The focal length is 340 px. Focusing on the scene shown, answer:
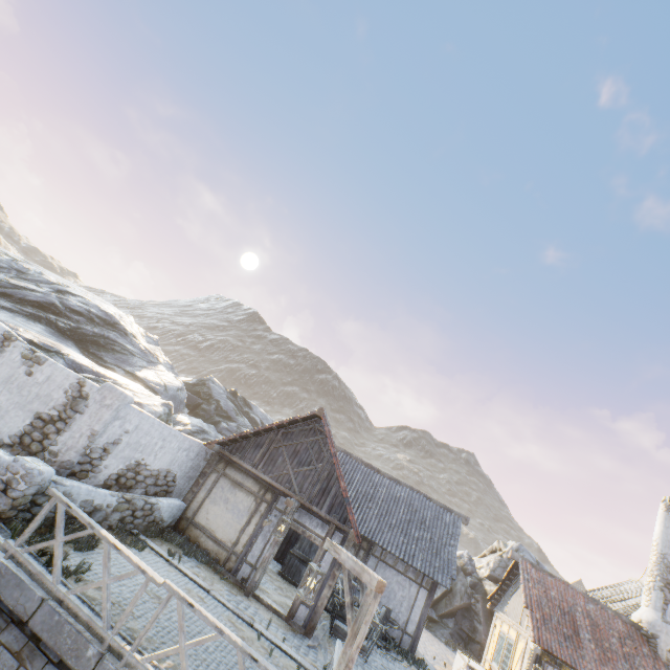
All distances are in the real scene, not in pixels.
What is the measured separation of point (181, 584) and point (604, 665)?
1725 cm

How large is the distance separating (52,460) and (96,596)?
3321 mm

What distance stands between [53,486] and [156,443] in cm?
293

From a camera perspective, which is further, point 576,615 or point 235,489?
point 576,615

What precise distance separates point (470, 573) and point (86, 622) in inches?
986

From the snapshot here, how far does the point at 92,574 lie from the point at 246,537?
5.04 meters

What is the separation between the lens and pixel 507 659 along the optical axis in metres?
14.9

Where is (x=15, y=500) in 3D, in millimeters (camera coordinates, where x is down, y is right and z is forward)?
(3347, -6452, 6758)

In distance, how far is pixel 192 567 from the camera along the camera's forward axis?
32.7ft

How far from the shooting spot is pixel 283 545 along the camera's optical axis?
15.9 meters

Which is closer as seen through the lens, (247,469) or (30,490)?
(30,490)

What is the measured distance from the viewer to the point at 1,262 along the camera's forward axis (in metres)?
19.8

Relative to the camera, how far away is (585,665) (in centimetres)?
1336

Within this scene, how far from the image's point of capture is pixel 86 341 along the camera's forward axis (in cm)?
2023

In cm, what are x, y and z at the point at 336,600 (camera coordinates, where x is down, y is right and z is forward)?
(902, 5, 1138)

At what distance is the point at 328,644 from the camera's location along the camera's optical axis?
409 inches

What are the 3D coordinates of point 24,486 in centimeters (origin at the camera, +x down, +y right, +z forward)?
(308, -633, 683)

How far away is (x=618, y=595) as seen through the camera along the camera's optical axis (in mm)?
20281

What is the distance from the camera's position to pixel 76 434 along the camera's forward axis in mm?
8227

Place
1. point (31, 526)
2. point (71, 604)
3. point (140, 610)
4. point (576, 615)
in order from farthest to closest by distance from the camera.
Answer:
point (576, 615) → point (140, 610) → point (31, 526) → point (71, 604)

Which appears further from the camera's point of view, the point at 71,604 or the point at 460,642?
the point at 460,642

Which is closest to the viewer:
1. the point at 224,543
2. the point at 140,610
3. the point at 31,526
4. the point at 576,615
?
the point at 31,526

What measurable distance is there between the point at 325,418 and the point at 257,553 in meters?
4.84
